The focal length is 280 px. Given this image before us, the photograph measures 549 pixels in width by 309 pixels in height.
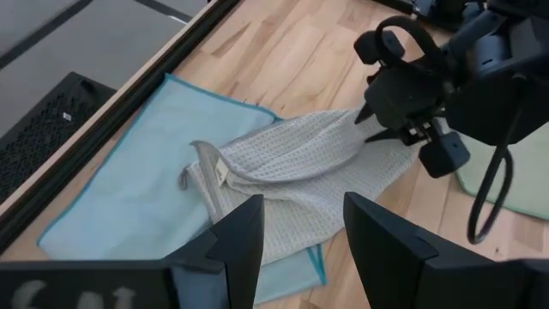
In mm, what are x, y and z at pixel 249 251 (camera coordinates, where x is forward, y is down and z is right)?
(76, 26, -8)

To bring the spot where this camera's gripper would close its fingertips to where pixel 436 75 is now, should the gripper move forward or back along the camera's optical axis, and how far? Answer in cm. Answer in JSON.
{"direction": "forward", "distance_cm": 16.2}

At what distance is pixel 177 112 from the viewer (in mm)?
404

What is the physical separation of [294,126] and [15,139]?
687 mm

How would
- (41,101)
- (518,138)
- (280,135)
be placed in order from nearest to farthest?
(518,138), (280,135), (41,101)

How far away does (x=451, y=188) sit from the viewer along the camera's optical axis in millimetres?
390

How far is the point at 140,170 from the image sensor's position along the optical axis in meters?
0.36

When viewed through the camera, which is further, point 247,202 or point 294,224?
point 294,224

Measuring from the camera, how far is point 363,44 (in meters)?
0.33

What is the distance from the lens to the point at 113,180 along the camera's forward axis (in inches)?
13.86

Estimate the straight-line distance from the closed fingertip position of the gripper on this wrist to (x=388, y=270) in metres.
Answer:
0.04

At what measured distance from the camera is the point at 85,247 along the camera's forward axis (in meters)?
0.32

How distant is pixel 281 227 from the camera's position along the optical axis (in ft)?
1.13

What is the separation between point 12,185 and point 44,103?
0.22m

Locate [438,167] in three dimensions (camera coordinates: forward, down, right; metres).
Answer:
(0.295, 0.011, 0.172)

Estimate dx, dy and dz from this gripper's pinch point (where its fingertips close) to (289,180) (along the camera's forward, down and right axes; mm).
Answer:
(262, 12, 6)

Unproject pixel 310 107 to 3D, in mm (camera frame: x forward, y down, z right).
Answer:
(430, -77, 51)

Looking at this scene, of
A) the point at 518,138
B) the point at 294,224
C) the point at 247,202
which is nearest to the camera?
the point at 247,202

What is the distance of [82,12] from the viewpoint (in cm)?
158.6

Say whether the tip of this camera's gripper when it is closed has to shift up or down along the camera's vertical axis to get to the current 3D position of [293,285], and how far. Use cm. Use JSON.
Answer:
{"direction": "down", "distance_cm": 12.8}

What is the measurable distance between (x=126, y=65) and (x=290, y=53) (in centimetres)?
130.7

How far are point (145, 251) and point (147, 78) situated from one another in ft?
0.81

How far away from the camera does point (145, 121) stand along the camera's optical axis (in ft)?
1.29

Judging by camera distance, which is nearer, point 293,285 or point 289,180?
point 293,285

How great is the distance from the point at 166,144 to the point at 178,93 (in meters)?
0.09

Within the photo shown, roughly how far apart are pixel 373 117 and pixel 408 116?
0.442 ft

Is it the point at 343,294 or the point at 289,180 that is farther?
the point at 289,180
